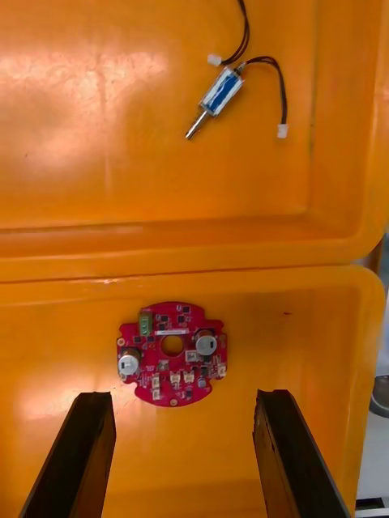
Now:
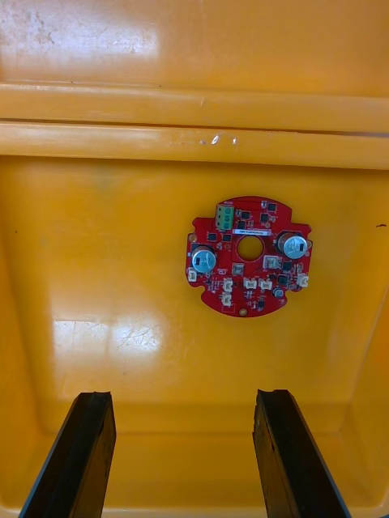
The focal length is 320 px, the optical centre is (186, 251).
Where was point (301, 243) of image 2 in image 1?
[211, 341]
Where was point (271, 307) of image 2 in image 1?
[199, 395]
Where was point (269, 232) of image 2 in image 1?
[187, 331]
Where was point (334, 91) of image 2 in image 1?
[221, 215]
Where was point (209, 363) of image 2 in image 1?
[155, 448]
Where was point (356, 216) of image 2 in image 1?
[262, 309]
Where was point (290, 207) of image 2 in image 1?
[202, 307]
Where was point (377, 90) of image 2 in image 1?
[256, 211]
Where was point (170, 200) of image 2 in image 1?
[99, 311]
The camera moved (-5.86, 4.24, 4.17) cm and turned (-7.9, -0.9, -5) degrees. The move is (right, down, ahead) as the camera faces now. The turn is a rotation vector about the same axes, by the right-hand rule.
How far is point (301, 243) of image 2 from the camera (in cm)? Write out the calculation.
Match in image 1: (211, 341)
Lens distortion: small
Without the rotation = (211, 341) rotated by (7.9, 0.9, 5) degrees = (209, 297)
Shift in x = 209 − 301 = -92 px
Pixels from centre = 209 − 186 = 23 px
Depth = (focal length × move right − pixels from centre × move ahead) / shift = (320 × (-5.86) − 23 × 4.17) / (-92) = (-1875.2 − 95.91) / (-92) = -1971.11 / (-92) = 21.4 cm
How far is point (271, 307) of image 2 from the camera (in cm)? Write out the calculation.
Match in image 1: (199, 395)
Lens distortion: small
Without the rotation = (199, 395) rotated by (7.9, 0.9, 5) degrees = (193, 346)
Shift in x = 193 − 271 = -78 px
Pixels from centre = 193 − 186 = 7 px
Depth = (focal length × move right − pixels from centre × move ahead) / shift = (320 × (-5.86) − 7 × 4.17) / (-78) = (-1875.2 − 29.19) / (-78) = -1904.39 / (-78) = 24.4 cm
